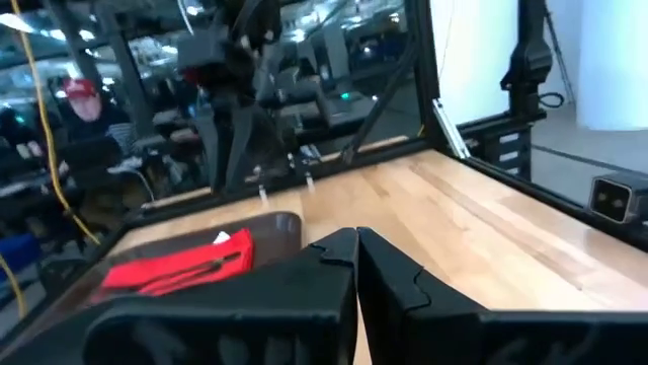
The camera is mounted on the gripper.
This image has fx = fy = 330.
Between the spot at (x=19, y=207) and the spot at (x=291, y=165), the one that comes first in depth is the spot at (x=291, y=165).
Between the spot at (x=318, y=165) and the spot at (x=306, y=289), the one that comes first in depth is the spot at (x=306, y=289).
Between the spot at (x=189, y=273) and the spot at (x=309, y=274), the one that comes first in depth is the spot at (x=309, y=274).
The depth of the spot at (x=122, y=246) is 62.4 centimetres.
